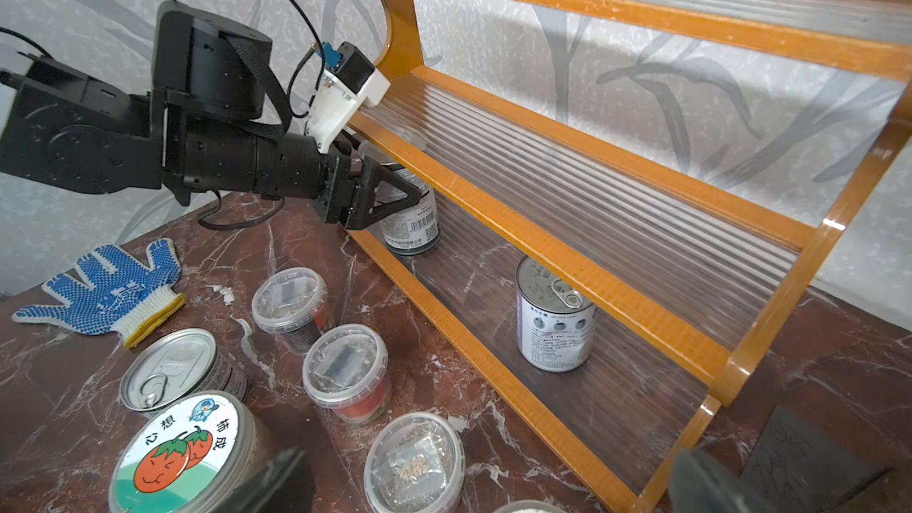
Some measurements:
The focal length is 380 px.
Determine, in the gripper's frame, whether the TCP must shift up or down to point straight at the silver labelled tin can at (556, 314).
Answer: Down.
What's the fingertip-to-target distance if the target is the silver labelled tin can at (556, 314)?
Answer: Approx. 21.6 cm.
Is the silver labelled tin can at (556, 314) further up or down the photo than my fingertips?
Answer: Up.
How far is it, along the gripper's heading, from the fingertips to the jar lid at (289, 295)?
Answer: Approx. 26.3 cm.
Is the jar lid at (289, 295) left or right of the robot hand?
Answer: Left.
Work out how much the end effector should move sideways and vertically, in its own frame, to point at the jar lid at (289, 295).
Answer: 20.7 cm to the left / 12.6 cm down.
